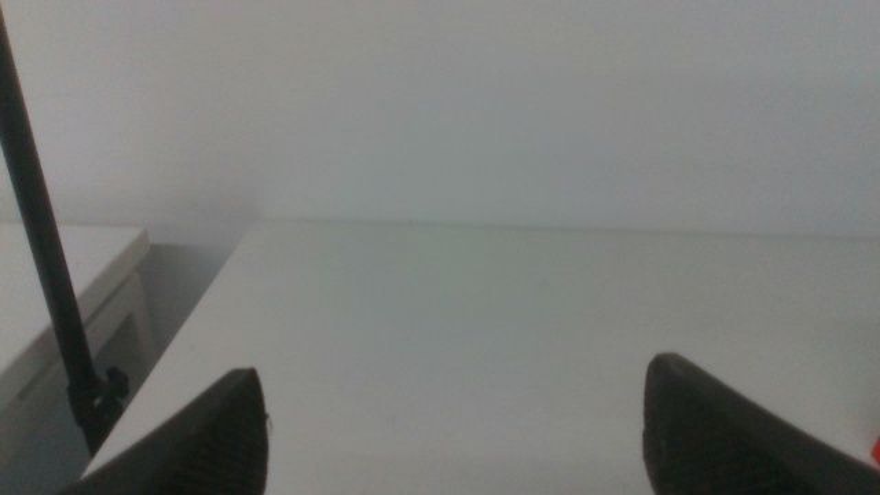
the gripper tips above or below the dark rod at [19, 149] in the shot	below
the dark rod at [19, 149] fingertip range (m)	0.380
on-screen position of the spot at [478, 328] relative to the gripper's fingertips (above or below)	above
